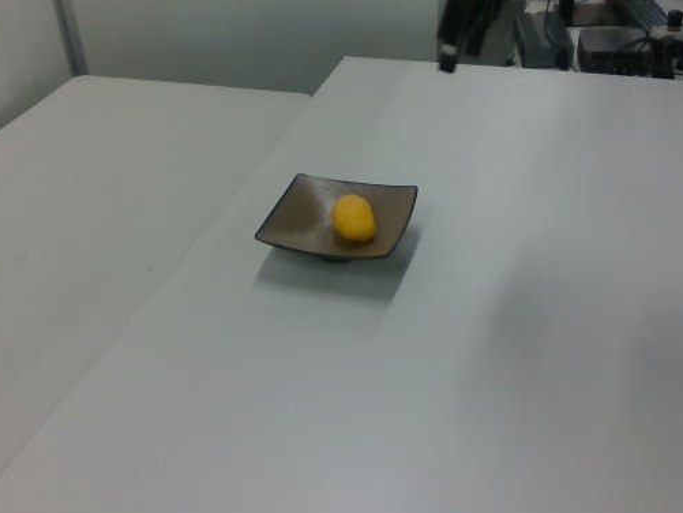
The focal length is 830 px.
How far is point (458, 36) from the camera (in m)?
1.00
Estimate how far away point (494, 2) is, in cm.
104.3
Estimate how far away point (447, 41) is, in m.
1.01
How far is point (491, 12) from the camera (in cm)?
106.3
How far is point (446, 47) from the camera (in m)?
1.03
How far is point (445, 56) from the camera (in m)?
1.04
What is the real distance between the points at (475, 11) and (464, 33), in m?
0.03
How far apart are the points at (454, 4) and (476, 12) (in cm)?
4.4
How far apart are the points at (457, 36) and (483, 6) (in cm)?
5.8
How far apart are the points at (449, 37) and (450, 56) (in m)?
0.03
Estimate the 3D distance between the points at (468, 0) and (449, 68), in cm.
9.1
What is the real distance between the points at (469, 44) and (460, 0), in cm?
13.9
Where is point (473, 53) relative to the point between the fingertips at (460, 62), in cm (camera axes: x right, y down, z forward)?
2.4, -1.9, 3.0
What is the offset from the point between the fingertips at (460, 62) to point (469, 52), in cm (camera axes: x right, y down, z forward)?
1.9, -2.1, 3.2
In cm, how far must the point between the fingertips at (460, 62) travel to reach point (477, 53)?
4.4
